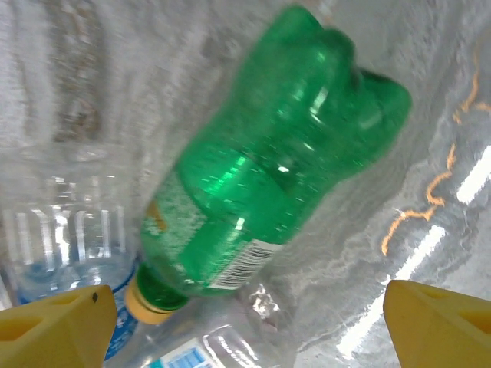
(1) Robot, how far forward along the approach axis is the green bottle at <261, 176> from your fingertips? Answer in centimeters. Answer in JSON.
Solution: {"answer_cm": 2.2}
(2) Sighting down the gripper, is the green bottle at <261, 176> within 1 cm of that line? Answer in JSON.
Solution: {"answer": false}
